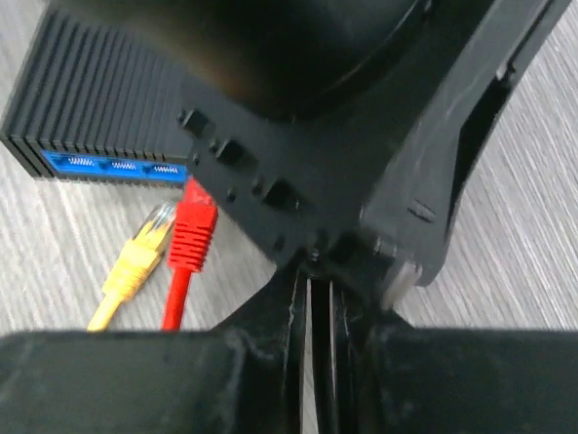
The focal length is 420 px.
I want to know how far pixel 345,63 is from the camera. 6.3 centimetres
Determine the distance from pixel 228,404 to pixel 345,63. 5.0 centimetres
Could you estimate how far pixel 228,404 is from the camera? 3.3 centimetres
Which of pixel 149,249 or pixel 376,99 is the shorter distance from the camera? pixel 376,99
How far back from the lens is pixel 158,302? 18.6 centimetres
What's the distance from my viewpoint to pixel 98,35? 16.5 centimetres
